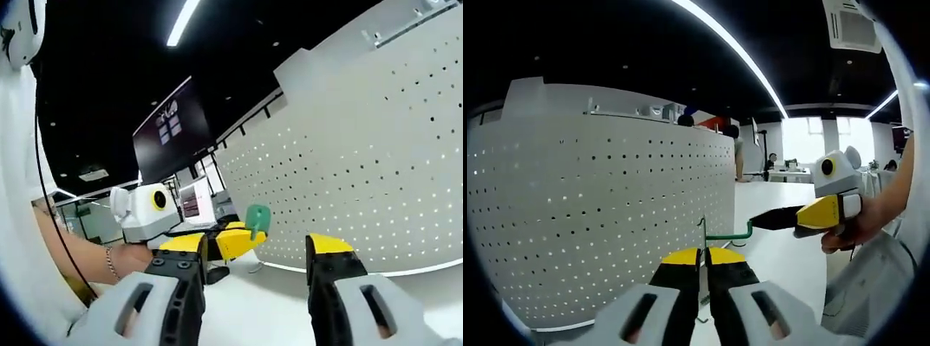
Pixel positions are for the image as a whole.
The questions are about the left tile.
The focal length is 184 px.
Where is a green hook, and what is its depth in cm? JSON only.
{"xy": [259, 217], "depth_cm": 17.5}
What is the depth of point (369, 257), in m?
0.245
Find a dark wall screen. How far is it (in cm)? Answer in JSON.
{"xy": [173, 132], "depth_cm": 78.6}
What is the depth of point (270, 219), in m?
0.182
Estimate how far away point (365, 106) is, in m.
0.221
